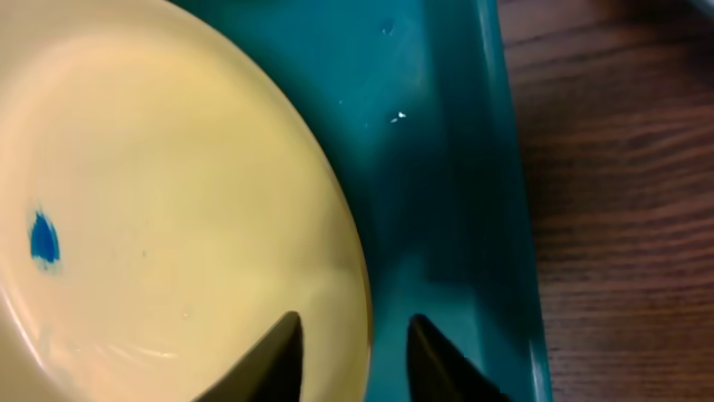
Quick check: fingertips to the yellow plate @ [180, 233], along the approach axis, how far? 4.0 cm
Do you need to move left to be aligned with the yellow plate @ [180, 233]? Yes
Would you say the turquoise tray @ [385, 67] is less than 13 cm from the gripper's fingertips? Yes
